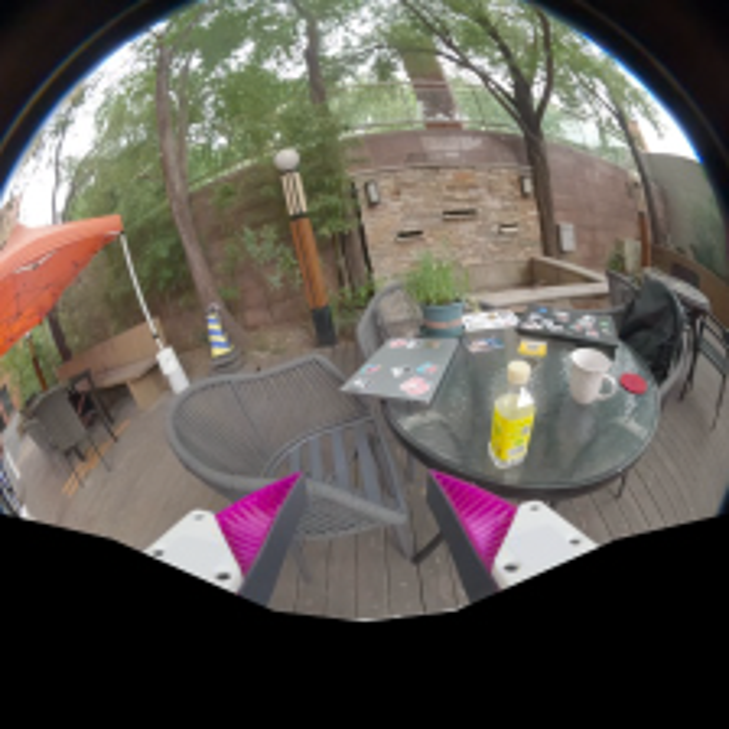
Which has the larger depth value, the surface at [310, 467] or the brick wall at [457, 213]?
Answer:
the brick wall at [457, 213]
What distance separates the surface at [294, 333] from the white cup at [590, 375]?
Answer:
321.2 centimetres
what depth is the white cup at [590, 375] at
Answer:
40.5 centimetres
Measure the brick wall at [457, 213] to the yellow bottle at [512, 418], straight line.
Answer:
342.8 centimetres
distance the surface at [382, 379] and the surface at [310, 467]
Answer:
41.8 centimetres
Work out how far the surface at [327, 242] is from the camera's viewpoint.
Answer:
300.7 centimetres
